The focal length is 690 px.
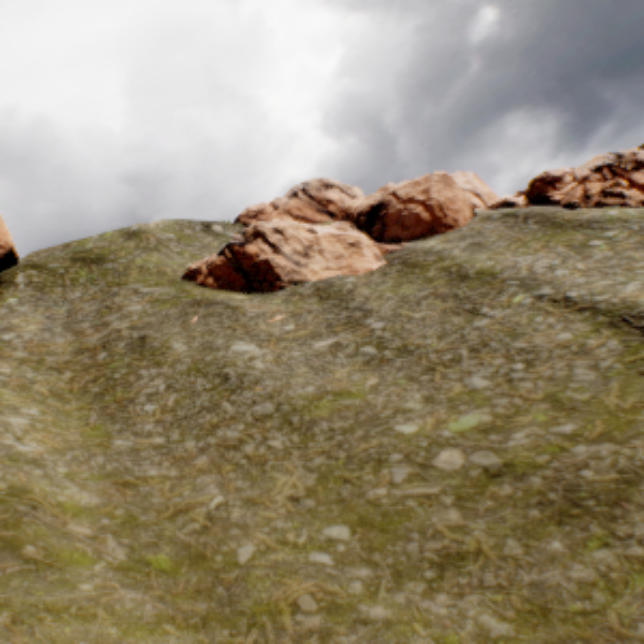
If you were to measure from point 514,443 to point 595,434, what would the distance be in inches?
115

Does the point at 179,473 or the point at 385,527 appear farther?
the point at 179,473

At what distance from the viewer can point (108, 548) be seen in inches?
996

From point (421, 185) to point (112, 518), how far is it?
43.1 meters

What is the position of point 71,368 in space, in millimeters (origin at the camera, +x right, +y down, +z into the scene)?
(-17329, 3188, 45717)

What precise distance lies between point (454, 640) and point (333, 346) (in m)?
23.6

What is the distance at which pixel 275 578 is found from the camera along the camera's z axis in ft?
78.1

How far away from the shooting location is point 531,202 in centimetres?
6269

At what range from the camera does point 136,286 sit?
61.5m

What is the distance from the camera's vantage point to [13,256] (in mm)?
72222

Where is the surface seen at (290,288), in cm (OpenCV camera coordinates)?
(-272, -268, 5494)

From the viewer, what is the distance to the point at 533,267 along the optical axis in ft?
145

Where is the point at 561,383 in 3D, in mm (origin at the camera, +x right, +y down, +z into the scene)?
(10251, 2645, 31524)

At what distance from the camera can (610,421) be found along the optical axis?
2787cm

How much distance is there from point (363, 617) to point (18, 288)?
52570mm

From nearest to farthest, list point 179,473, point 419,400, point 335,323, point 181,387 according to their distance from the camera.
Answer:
point 179,473 → point 419,400 → point 181,387 → point 335,323

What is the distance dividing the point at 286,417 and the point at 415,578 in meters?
12.8

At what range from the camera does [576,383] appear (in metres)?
31.1

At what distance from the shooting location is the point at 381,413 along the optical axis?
33.1 metres

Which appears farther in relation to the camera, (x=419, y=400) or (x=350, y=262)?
(x=350, y=262)

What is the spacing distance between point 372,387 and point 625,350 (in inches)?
457

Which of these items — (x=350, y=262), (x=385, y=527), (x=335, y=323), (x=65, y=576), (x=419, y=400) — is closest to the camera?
(x=65, y=576)

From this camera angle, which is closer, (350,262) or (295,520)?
(295,520)
